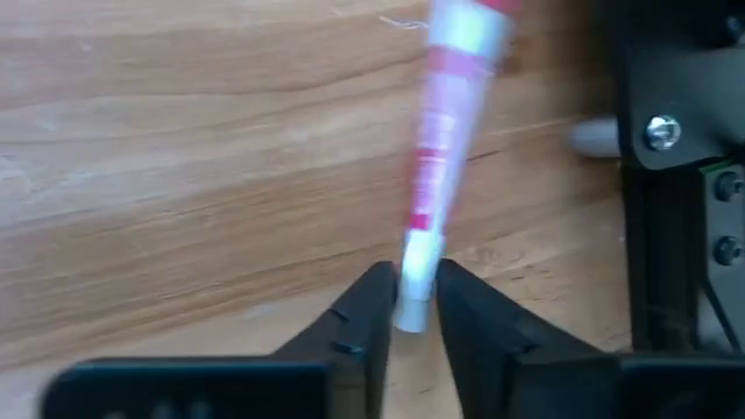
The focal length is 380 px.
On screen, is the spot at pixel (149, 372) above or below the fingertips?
below
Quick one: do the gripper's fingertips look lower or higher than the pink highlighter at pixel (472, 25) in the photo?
lower
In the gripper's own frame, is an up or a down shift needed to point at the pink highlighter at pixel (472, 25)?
up
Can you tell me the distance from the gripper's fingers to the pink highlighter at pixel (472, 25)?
about 68 mm
